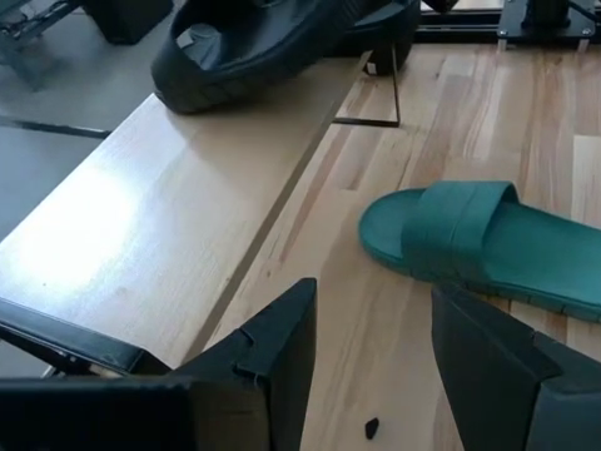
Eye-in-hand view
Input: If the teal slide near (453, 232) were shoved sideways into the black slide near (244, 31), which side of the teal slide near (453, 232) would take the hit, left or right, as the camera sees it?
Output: left
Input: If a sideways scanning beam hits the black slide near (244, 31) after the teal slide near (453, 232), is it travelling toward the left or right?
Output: left
